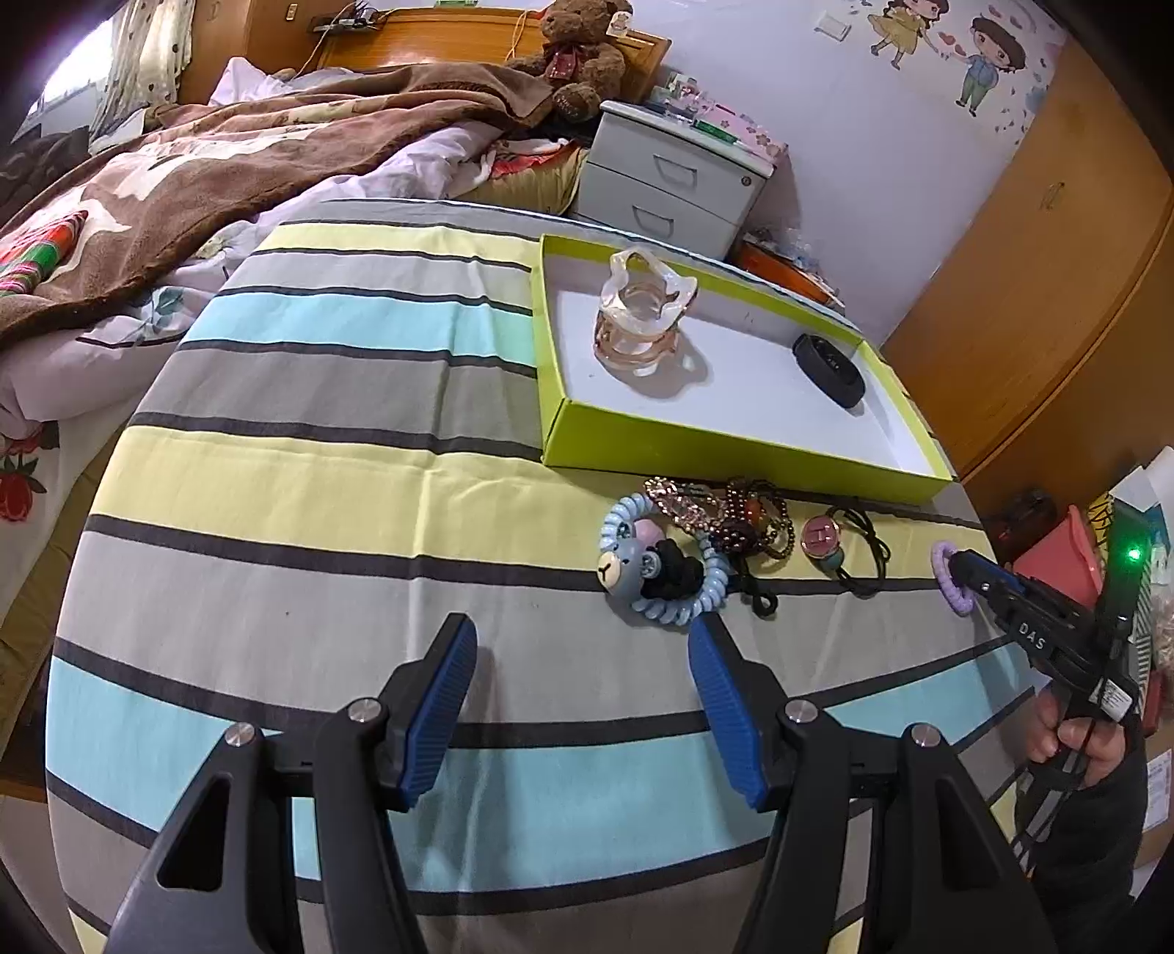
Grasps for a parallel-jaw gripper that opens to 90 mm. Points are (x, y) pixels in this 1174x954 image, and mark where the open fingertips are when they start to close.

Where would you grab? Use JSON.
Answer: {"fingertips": [[792, 579], [845, 529]]}

